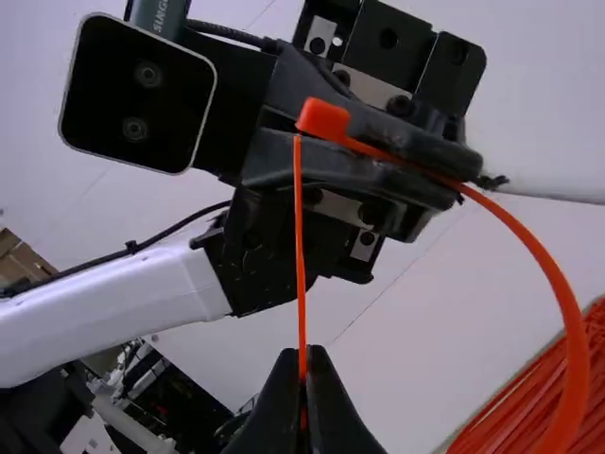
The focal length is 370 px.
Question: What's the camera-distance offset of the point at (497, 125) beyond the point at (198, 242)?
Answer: 448 millimetres

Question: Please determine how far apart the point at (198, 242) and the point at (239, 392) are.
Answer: 735 millimetres

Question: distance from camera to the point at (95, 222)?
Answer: 747 millimetres

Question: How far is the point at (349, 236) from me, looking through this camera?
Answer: 156 millimetres

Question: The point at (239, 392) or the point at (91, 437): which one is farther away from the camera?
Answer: The point at (239, 392)

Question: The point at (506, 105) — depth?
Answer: 610 millimetres

